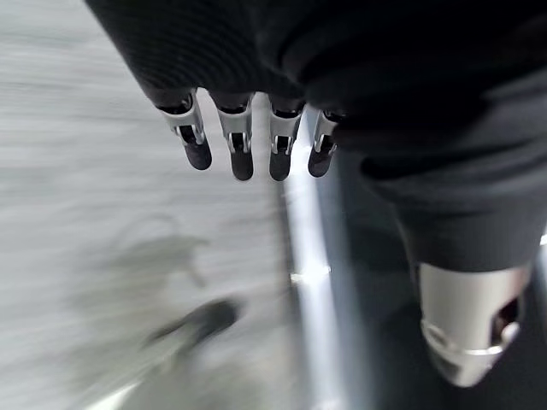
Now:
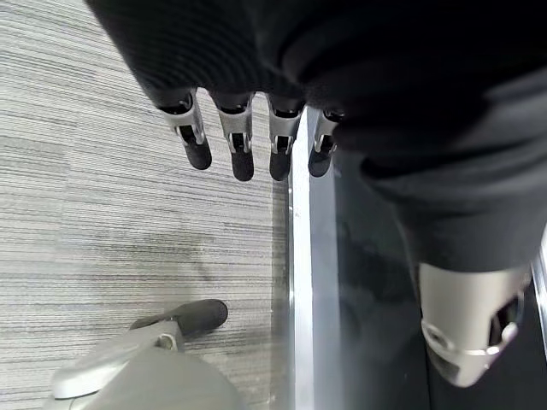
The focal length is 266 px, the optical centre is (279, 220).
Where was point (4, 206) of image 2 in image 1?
out of view
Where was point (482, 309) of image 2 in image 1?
on the gripper
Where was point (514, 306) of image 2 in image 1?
on the gripper
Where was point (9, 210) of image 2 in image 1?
out of view
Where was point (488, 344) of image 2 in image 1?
on the gripper
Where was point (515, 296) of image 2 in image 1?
on the gripper
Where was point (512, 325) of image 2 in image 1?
on the gripper
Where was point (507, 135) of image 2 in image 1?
on the gripper
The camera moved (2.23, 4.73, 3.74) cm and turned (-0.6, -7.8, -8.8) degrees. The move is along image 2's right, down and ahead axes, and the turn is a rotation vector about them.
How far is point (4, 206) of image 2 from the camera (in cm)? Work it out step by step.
Match in image 1: out of view, so can't triangulate
Depth by eye ~ 44.6 cm
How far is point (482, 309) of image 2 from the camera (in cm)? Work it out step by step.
Match in image 1: it moves with the camera, so can't triangulate
Depth by eye ~ 6.7 cm
